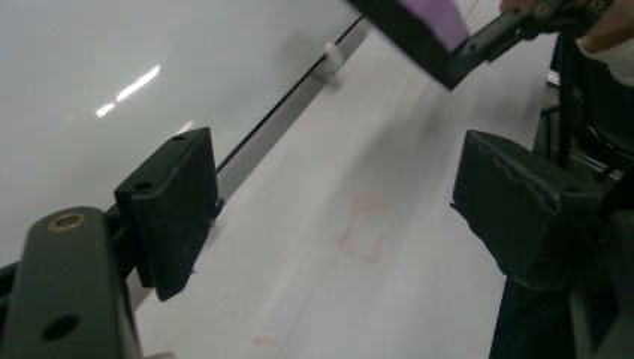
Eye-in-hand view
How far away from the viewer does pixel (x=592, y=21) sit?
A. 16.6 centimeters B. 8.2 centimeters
A
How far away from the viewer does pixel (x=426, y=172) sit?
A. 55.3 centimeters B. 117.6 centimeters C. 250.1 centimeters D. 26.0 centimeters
D
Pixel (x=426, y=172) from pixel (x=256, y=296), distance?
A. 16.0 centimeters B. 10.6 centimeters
A
